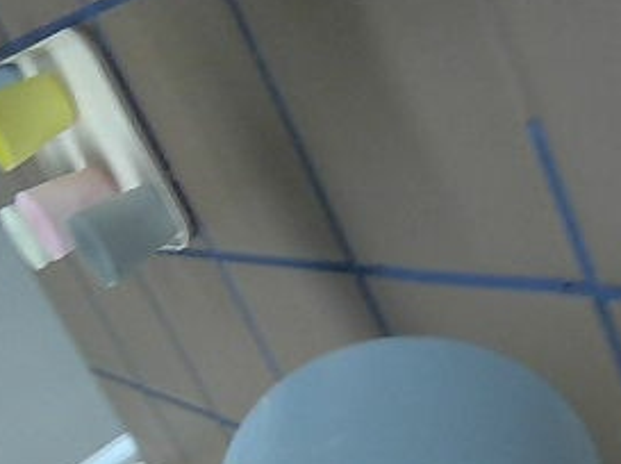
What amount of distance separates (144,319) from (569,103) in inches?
32.69

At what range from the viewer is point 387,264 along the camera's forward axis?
28.98 inches

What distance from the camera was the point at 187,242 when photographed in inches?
39.19

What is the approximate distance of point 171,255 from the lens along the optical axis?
107.1cm

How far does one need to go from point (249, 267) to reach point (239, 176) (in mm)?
109

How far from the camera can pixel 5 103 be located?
40.42 inches

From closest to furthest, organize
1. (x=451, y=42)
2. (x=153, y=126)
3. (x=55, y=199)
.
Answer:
(x=451, y=42), (x=153, y=126), (x=55, y=199)

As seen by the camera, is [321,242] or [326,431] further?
[321,242]

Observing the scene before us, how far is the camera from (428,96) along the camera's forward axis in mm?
604

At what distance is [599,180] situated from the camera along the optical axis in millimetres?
527

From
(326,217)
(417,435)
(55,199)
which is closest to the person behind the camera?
(417,435)

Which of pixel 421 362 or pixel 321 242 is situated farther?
pixel 321 242

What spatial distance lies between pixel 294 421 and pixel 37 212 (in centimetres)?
94.0

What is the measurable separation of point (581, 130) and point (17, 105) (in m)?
0.658

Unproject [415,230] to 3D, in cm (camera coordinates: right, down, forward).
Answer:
(6.8, -0.1, 68.6)

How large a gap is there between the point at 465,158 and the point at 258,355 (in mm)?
473

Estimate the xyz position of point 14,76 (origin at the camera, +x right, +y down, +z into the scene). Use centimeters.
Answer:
(-29.8, -15.6, 110.1)

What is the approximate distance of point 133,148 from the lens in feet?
3.234

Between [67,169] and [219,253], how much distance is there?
0.913ft

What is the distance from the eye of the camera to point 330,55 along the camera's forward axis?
0.661m

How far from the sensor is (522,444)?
15.5 cm

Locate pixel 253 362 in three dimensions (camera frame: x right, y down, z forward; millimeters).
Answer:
(-56, 129, 1041)

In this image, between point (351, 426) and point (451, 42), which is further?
point (451, 42)
